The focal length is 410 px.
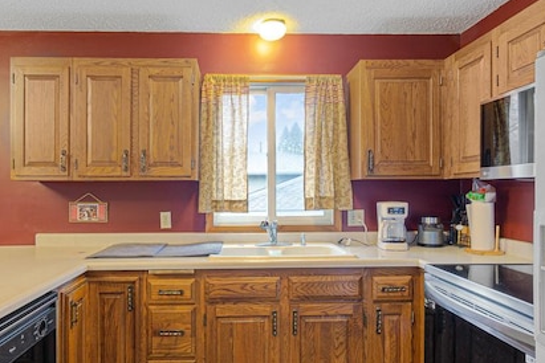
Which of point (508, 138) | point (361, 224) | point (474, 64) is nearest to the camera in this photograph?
point (508, 138)

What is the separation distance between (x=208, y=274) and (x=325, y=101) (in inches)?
57.1

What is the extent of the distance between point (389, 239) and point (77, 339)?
1.87 meters

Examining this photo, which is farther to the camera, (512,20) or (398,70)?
(398,70)

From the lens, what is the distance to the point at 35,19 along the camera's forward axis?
2.62 metres

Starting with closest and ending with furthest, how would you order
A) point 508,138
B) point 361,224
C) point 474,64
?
1. point 508,138
2. point 474,64
3. point 361,224

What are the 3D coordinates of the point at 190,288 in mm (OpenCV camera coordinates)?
(-441, 573, 2133)

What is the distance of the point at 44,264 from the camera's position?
6.62 feet

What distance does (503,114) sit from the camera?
6.94 feet

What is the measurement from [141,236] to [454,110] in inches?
85.0

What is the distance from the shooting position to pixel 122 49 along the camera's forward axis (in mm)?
2851

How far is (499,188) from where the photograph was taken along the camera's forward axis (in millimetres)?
2662

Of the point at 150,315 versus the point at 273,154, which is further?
the point at 273,154

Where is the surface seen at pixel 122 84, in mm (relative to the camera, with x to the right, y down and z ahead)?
(-909, -581, 2488)

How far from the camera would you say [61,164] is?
242 centimetres

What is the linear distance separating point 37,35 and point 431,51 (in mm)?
2732

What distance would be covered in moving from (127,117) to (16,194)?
105 centimetres

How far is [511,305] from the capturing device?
1413 mm

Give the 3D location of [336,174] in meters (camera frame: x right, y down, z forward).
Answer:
(0.42, -0.04, 2.86)

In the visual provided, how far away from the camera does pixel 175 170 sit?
2508mm

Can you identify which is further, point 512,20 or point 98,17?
point 98,17

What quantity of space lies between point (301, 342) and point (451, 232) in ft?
4.47

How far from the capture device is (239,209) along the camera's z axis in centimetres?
277
